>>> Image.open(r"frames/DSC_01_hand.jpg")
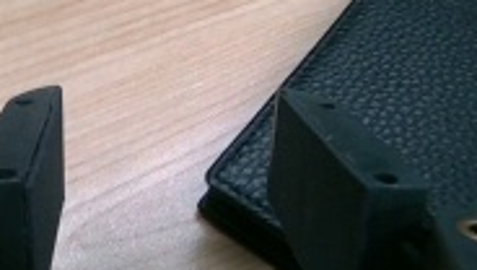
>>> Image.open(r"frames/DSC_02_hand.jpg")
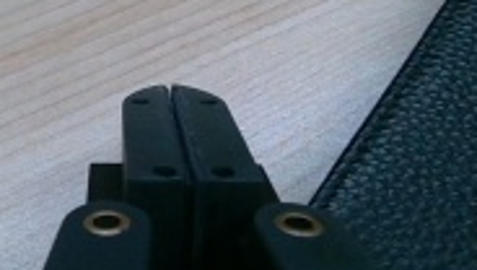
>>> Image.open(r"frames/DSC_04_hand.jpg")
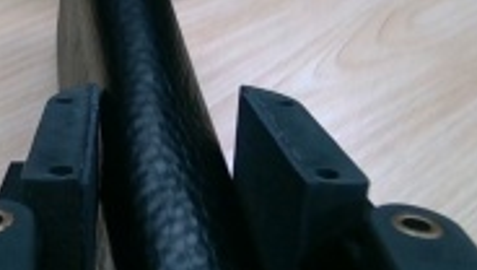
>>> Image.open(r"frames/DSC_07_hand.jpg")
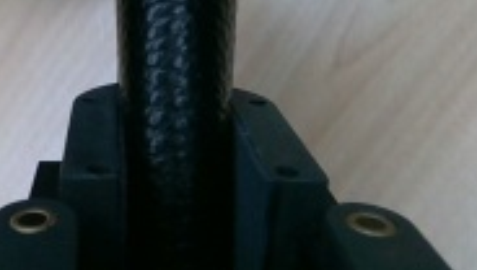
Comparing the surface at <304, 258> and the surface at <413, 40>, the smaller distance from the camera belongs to the surface at <304, 258>.
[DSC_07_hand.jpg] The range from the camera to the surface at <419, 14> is 0.22 m.
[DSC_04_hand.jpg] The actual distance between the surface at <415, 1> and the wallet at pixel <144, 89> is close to 0.24 m.
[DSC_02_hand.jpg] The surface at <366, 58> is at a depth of 0.15 m.
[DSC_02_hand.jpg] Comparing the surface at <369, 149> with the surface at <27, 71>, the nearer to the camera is the surface at <369, 149>.
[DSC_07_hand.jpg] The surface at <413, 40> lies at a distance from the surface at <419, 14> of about 0.01 m.
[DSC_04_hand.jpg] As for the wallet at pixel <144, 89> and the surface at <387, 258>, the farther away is the wallet at pixel <144, 89>.
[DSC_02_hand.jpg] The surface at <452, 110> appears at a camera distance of 0.11 m.
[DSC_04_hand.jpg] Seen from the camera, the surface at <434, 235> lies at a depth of 0.08 m.
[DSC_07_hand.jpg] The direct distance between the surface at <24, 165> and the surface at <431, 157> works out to 0.15 m.
